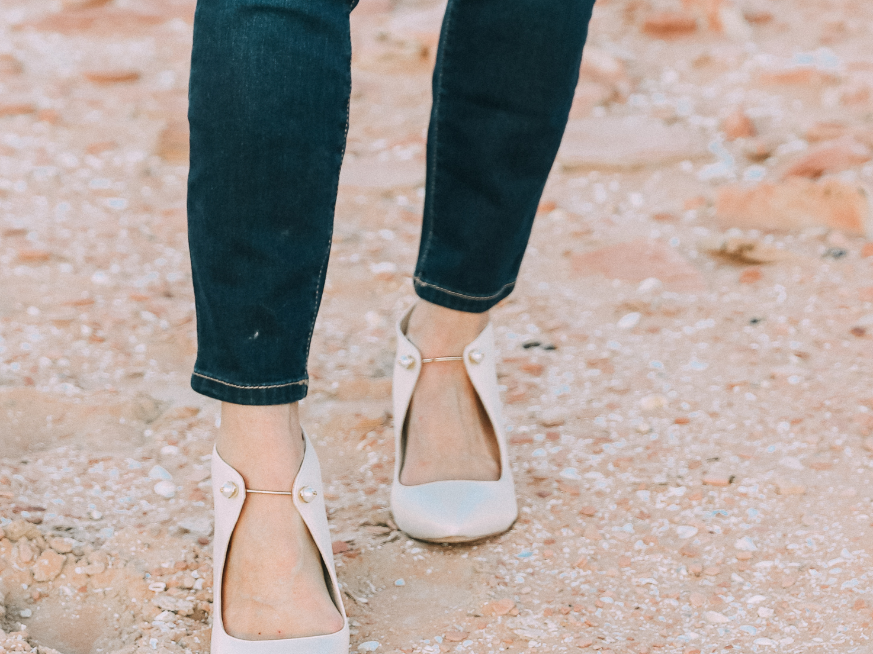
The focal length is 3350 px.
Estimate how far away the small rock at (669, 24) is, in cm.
531.6
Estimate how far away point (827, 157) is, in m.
4.340
